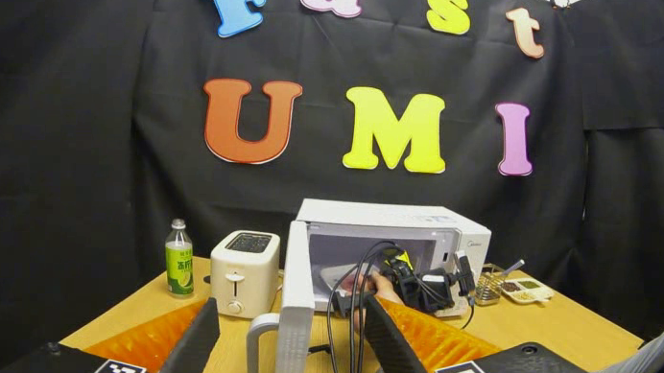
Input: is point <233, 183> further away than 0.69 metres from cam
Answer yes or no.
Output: Yes.
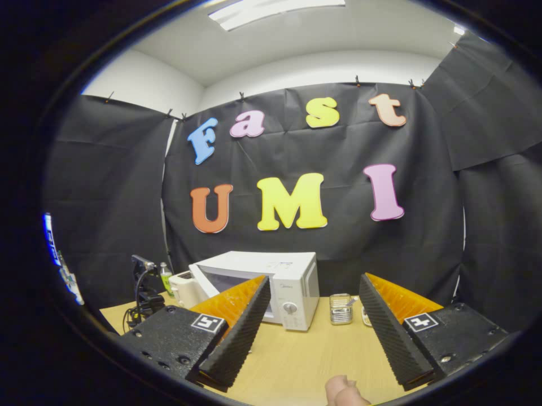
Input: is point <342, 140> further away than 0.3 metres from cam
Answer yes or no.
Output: Yes.
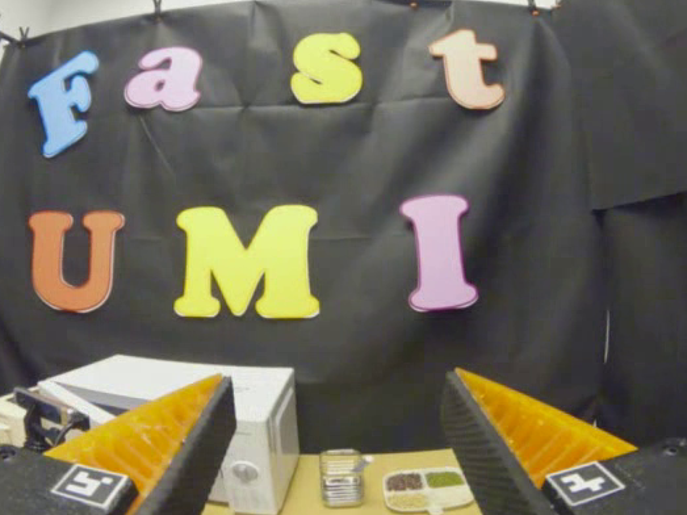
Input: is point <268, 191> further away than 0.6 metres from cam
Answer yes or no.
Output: Yes.
